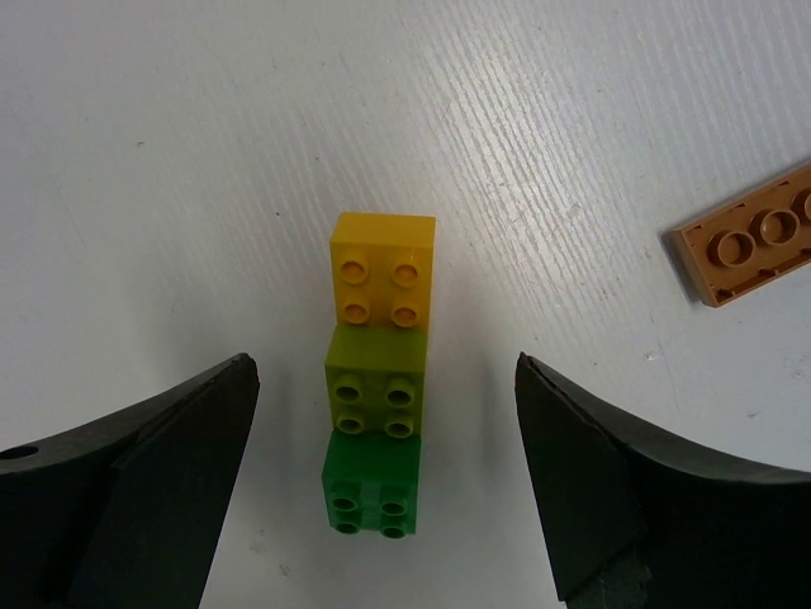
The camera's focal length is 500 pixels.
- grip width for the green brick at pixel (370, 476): 3.1cm
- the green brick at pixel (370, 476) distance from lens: 16.0cm
